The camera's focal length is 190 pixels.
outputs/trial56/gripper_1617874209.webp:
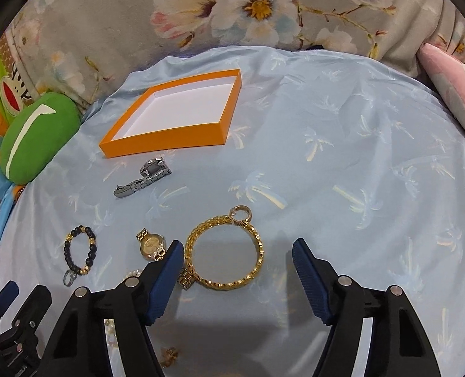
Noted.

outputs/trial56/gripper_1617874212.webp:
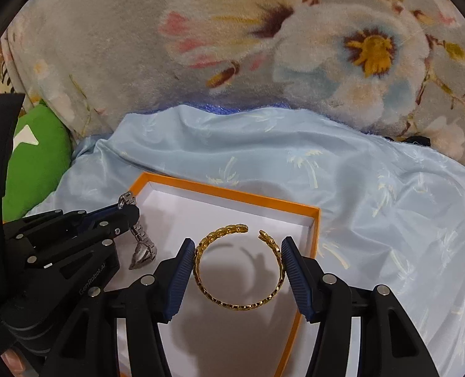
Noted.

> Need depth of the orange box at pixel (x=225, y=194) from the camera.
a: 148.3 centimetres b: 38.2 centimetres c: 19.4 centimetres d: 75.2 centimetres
c: 19.4 centimetres
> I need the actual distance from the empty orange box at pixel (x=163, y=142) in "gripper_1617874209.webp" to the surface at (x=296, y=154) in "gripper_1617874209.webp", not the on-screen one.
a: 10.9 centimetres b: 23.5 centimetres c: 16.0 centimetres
c: 16.0 centimetres
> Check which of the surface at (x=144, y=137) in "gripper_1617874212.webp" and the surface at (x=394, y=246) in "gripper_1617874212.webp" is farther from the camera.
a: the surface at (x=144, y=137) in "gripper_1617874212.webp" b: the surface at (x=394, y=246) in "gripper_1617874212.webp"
a: the surface at (x=144, y=137) in "gripper_1617874212.webp"
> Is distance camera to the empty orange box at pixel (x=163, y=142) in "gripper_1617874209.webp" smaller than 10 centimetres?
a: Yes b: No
b: No
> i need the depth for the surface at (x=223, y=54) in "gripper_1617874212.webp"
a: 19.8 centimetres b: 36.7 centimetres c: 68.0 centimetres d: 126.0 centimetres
a: 19.8 centimetres
